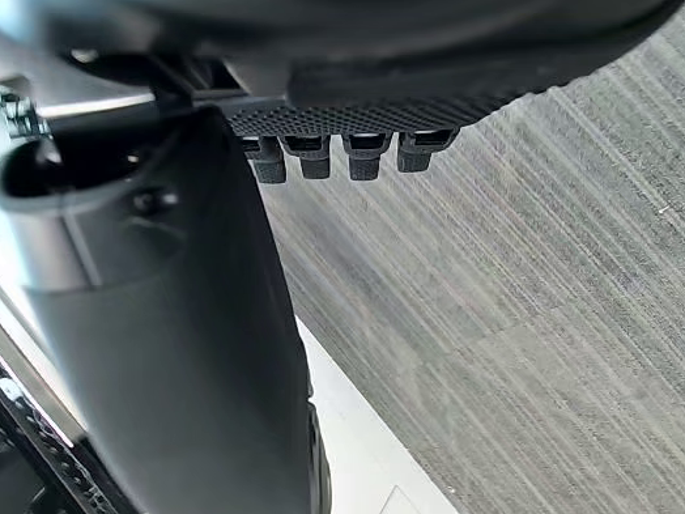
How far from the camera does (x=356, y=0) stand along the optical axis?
42mm

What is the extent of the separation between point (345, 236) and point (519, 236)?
1.275 ft

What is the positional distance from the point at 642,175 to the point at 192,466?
69.8 cm

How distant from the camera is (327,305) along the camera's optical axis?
1.089m

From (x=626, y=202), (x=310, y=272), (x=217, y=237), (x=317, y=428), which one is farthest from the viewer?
(x=310, y=272)

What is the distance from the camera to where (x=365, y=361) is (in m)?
1.086

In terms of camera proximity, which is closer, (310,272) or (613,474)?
(613,474)

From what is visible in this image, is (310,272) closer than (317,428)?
No

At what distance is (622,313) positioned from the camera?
0.665 m

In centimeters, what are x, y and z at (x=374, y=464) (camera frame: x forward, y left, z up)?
(98.6, -7.8, -51.2)

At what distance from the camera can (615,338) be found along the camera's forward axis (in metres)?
0.688

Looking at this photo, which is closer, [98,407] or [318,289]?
[98,407]

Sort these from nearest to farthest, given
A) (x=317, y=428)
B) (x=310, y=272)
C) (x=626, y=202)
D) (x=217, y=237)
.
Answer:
1. (x=217, y=237)
2. (x=317, y=428)
3. (x=626, y=202)
4. (x=310, y=272)

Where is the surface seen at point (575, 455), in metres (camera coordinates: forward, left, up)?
(0.824, -0.475, -0.405)

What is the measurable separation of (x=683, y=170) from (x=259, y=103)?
0.676 meters

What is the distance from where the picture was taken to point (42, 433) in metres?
0.663

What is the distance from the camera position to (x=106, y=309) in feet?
0.157

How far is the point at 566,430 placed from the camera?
2.670 ft

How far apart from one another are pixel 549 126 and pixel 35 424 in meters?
0.961

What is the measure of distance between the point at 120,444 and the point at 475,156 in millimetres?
721

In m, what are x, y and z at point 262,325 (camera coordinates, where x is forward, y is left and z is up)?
(0.062, 0.013, -0.011)

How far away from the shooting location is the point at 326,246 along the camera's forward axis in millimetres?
1001

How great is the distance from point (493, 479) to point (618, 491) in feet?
0.886
